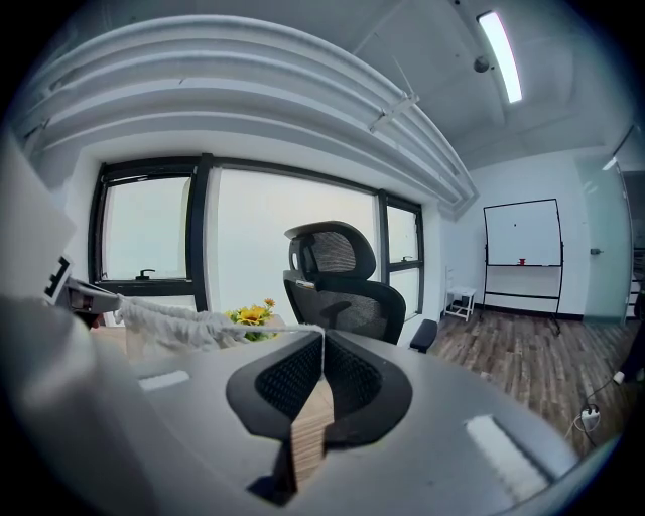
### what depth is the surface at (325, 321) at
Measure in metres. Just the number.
0.508

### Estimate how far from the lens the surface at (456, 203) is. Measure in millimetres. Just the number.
2163

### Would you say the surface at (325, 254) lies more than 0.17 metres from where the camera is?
yes

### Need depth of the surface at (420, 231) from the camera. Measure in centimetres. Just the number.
200.9

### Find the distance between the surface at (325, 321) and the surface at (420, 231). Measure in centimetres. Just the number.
214.3

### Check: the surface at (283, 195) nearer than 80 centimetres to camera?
no

